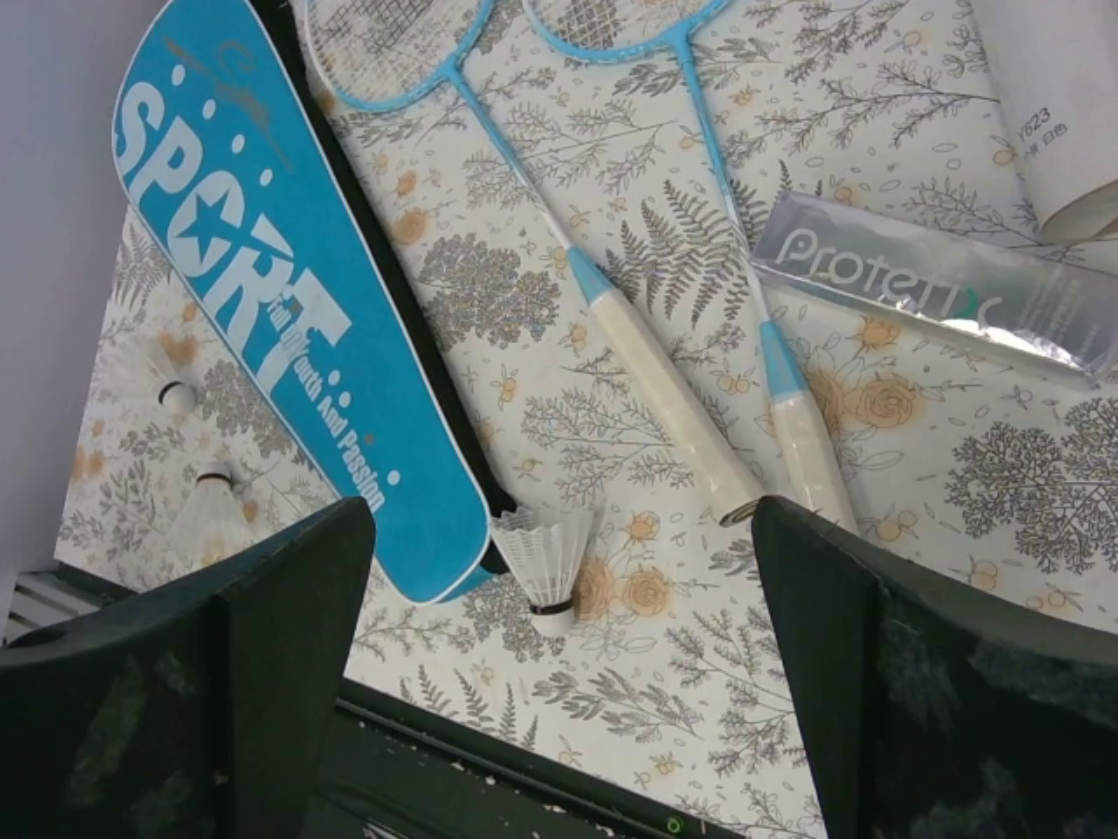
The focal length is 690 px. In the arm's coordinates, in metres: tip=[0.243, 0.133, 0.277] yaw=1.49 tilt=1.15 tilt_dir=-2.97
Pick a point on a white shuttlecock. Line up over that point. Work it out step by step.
White shuttlecock: at (542, 542)
Going straight down, the gripper lands at: (794, 551)
Offset right in the image: about -0.141 m
Offset up in the image: about 0.008 m
Image right, in the arm's axes = (cos(yaw), sin(yaw)) = (cos(1.49), sin(1.49)) = (0.081, 0.997)
Image up, in the arm's axes = (-sin(yaw), cos(yaw)) = (-0.997, 0.081)
Move = offset right * image right + offset up * image up = -0.141 * (0.081, 0.997) + 0.008 * (-0.997, 0.081) = (-0.019, -0.140) m
New position = tip + move = (0.243, 0.133) + (-0.019, -0.140) = (0.224, -0.007) m
Distance to move = sqrt((-0.019)^2 + (-0.140)^2) = 0.141 m
Lined up before moving (within 0.02 m)? 0.141 >= 0.02, so no
